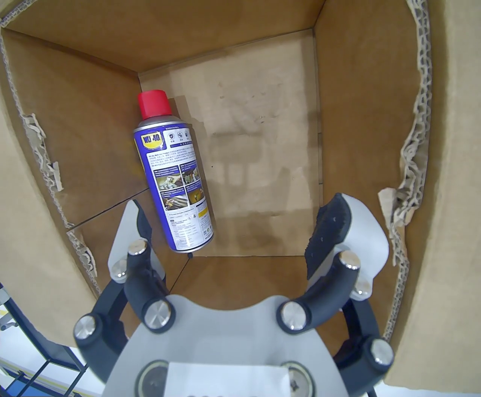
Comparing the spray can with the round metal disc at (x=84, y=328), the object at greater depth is the spray can.
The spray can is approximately 6.0 cm in width.
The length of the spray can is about 19.2 cm.
